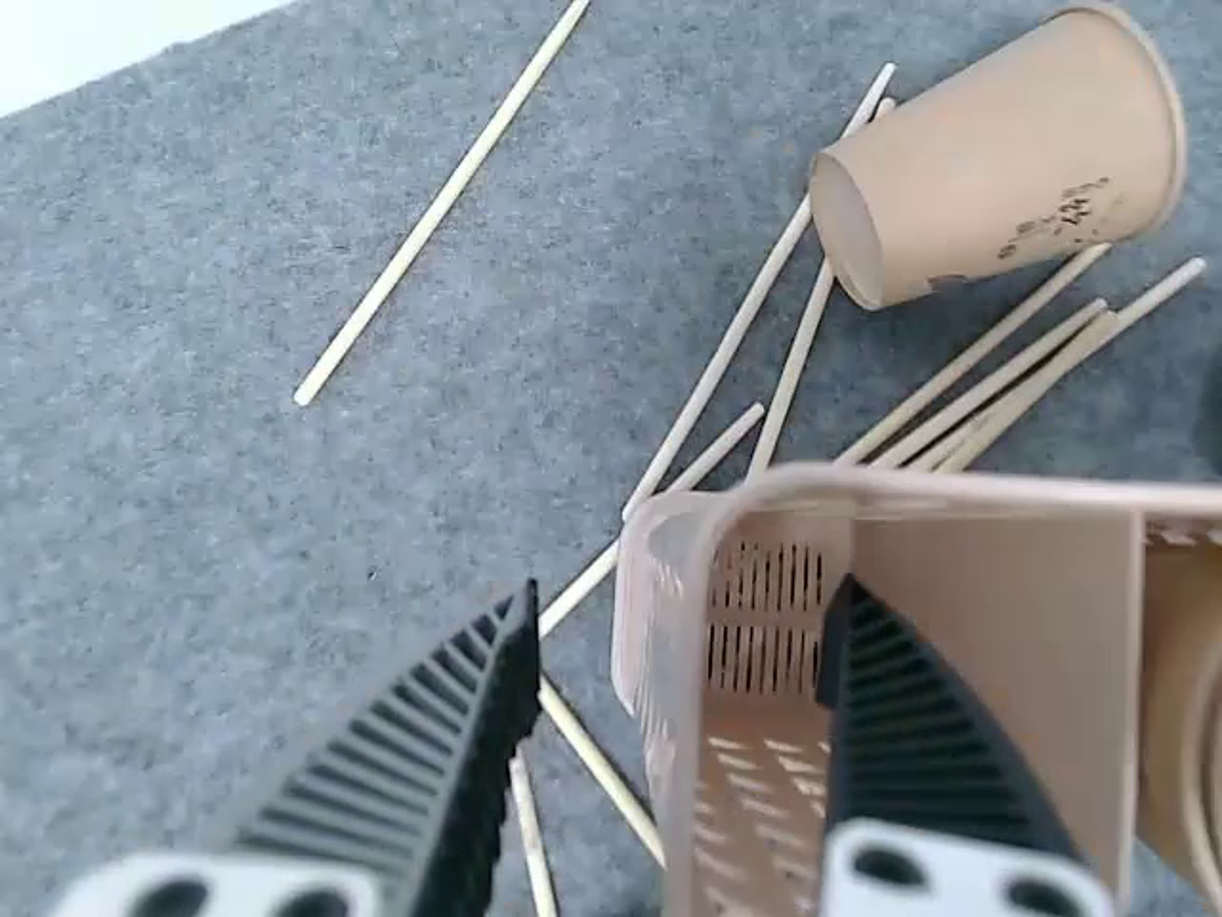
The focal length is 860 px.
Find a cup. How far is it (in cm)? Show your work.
Pixel: (1045, 153)
Endpoints: (965, 69), (1032, 260)
Size in the image = √((1032 - 965)² + (260 - 69)²) = 202 px
Physical size ≈ 6.1 cm
Depth = focal length · physical size / size in the image = 860 · 6.1 / 202 = 26.0 cm
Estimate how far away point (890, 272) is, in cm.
25.3
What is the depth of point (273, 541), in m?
0.30
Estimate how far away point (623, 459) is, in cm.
29.7
